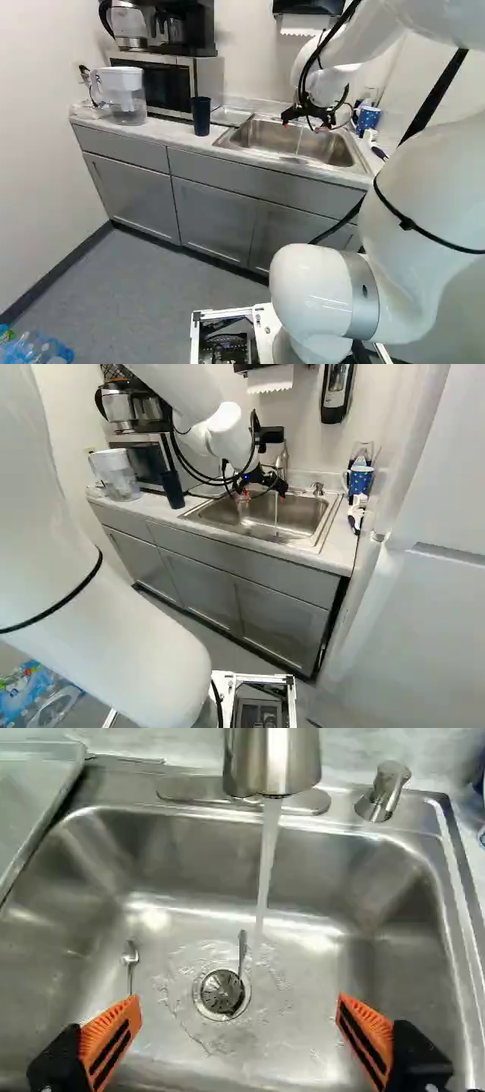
Measured from the camera, the surface at (384,990) is 15.3 inches away.
The z-distance from the camera to the surface at (438,922) is 12.1 inches.
From the viewpoint, the surface at (202,872) is farther than the surface at (200,794) by approximately 2.8 inches.
Of the faucet lever at (385,792) and the sink at (311,1049), the camera is farther from the sink.
Between the surface at (10,1016) and the surface at (470,804), the one closer to the camera is the surface at (10,1016).
From where the picture was taken, the surface at (35,841) is about 13.1 inches away.
